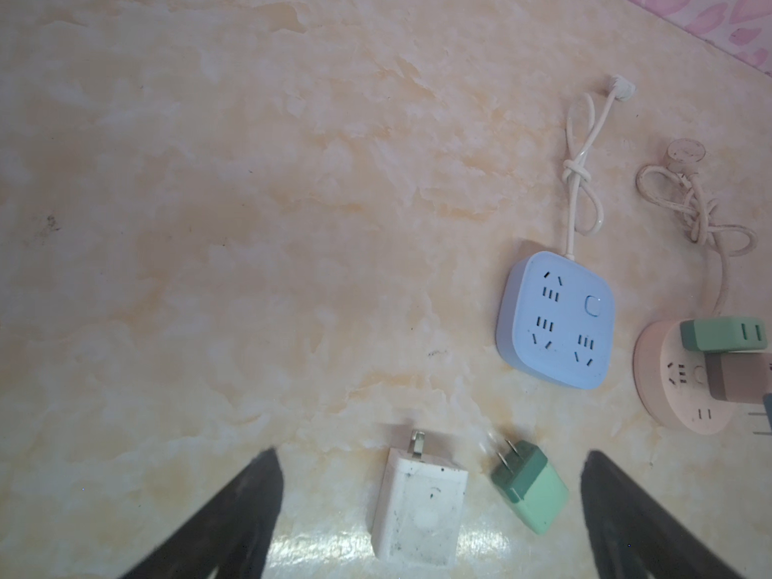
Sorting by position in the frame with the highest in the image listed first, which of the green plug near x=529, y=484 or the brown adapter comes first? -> the brown adapter
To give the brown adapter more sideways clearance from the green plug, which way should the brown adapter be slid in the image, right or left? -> right
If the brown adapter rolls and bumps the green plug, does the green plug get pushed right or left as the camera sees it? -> left
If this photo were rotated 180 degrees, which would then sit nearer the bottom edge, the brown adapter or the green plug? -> the brown adapter
